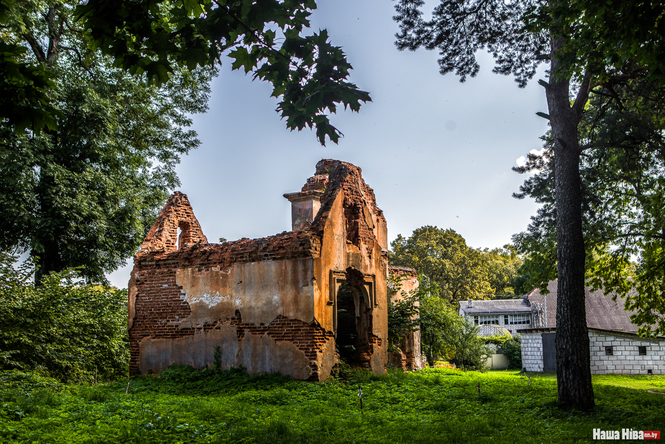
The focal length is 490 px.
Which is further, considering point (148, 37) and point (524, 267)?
point (524, 267)

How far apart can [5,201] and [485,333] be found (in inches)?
1518

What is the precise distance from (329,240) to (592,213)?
326 inches

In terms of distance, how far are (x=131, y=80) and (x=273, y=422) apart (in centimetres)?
1806

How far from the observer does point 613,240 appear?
1338cm

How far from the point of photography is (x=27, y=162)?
16719mm

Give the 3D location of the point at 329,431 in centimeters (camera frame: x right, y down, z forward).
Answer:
(-4, 317, 737)

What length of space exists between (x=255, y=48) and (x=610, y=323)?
31151 millimetres

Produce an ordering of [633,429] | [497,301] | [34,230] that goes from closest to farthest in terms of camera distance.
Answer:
1. [633,429]
2. [34,230]
3. [497,301]

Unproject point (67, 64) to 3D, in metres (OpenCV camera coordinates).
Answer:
(-11.33, -6.71, 20.83)

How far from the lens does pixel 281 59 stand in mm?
5652

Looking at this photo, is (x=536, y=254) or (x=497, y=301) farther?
(x=497, y=301)

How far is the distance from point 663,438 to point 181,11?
28.1 ft

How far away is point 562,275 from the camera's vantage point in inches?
394

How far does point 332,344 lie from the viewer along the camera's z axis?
478 inches

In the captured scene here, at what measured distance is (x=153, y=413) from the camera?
7.90 m

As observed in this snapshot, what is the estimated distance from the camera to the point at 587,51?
318 inches

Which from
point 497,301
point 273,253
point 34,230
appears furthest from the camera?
point 497,301

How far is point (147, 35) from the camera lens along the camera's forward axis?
197 inches

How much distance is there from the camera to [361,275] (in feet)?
45.4

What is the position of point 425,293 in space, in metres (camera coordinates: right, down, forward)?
(3.73, 2.87, 19.50)

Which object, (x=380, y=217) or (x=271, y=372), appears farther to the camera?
(x=380, y=217)

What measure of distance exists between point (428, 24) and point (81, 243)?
15.3 meters
